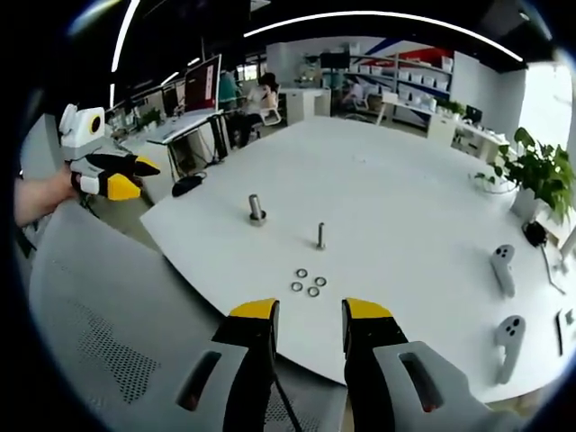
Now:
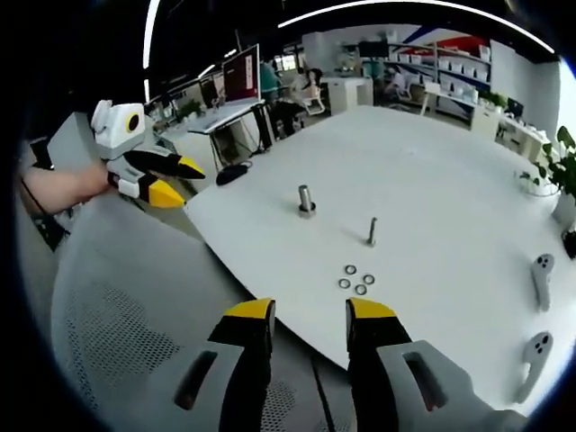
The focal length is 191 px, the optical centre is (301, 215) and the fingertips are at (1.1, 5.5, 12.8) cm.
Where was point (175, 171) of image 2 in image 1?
[133, 169]
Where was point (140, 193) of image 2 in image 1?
[100, 188]
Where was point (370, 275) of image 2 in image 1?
[321, 278]
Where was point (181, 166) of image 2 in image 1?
[138, 164]
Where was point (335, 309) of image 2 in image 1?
[290, 311]
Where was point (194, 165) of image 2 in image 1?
[151, 162]
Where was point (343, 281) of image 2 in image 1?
[295, 284]
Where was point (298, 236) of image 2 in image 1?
[250, 243]
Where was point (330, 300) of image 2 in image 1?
[286, 302]
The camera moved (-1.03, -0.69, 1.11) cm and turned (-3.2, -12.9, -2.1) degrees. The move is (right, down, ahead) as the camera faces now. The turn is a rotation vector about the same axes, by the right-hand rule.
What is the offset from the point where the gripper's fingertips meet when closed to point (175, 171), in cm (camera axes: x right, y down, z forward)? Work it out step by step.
Match in image 1: (133, 169)
Lens distortion: too large to triangulate
Depth ≈ 22.4 cm
Right of the camera ≈ -18.0 cm
Down from the camera ≈ -6.3 cm
From the fingertips = (right, down, depth) - fingertips = (-18.0, -6.3, 22.4) - (1.1, 5.5, 12.8) = (-19.1, -11.8, 9.6) cm
Would closing now pinch that exact spot? no
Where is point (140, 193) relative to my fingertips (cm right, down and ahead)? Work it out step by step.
Match in image 1: (100, 188)
Lens distortion: too large to triangulate
Depth ≈ 16.9 cm
Right of the camera ≈ -19.6 cm
Down from the camera ≈ -2.8 cm
From the fingertips = (right, down, depth) - fingertips = (-19.6, -2.8, 16.9) - (1.1, 5.5, 12.8) = (-20.7, -8.3, 4.1) cm
Would closing now pinch that exact spot? no
